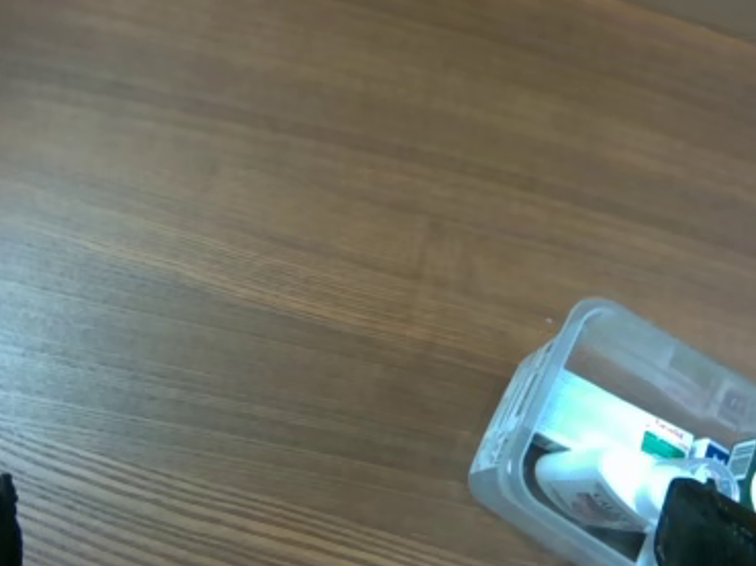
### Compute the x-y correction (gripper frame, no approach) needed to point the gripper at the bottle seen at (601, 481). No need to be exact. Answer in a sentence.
It's 14 cm to the right and 18 cm down.

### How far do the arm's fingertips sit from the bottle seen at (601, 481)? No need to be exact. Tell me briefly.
Around 30 cm, I'd say.

